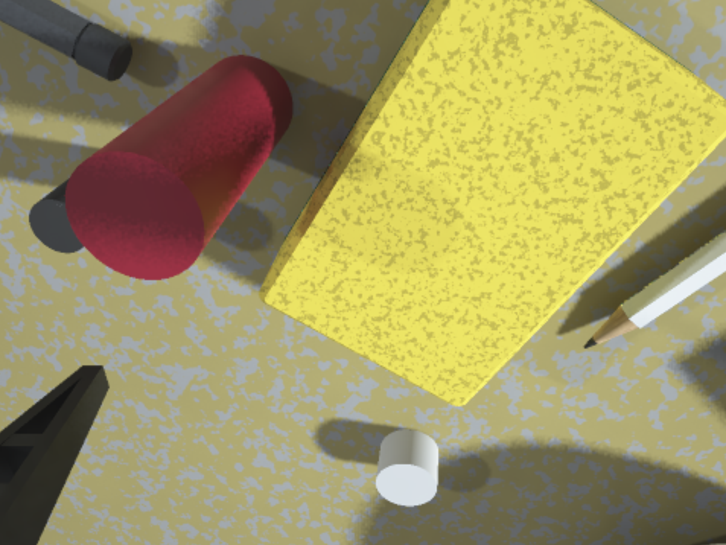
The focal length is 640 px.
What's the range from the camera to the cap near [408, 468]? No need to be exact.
approx. 199 mm
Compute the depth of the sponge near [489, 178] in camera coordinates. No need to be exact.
approx. 129 mm
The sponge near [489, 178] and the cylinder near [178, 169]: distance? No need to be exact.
approx. 62 mm
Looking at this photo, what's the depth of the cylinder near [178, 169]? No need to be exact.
approx. 101 mm
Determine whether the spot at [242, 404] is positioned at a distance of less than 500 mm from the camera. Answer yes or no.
yes
